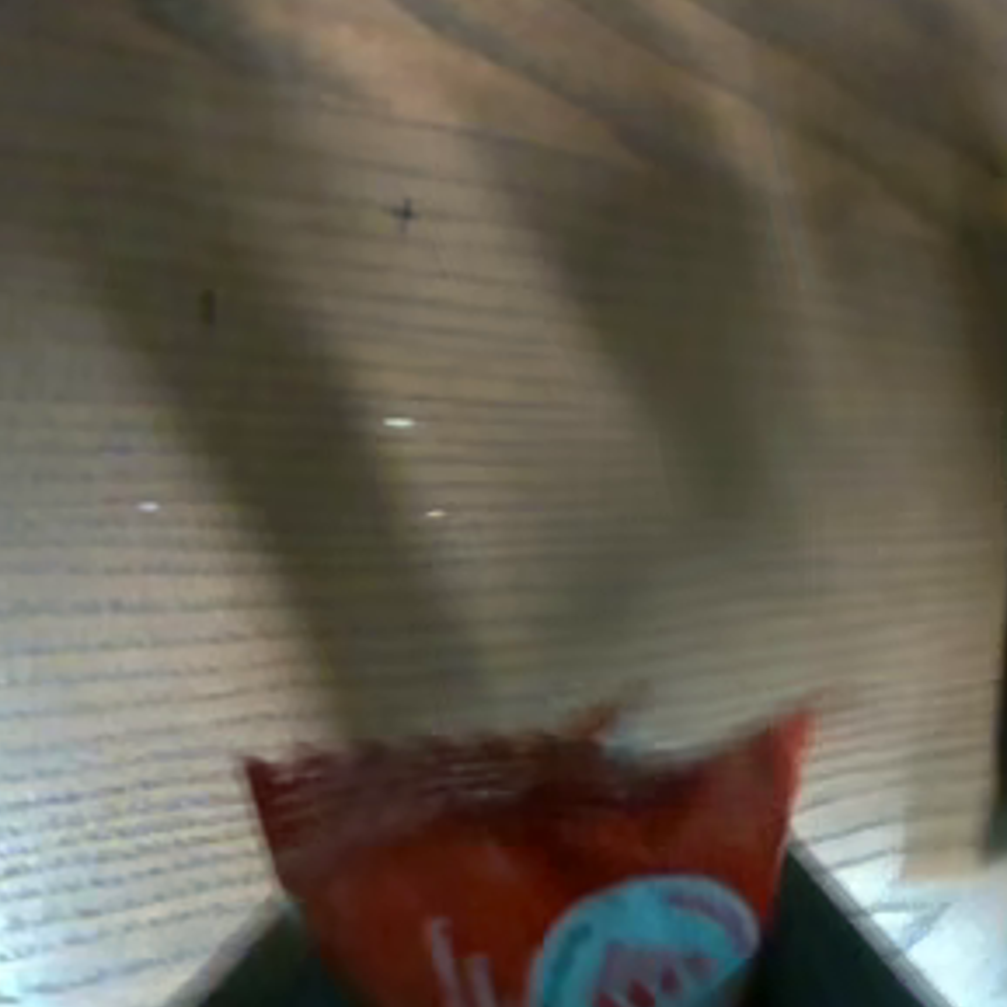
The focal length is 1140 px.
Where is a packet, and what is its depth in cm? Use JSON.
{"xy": [524, 872], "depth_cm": 7.1}
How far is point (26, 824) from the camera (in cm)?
16.4
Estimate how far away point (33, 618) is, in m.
0.163
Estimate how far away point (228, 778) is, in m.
0.183
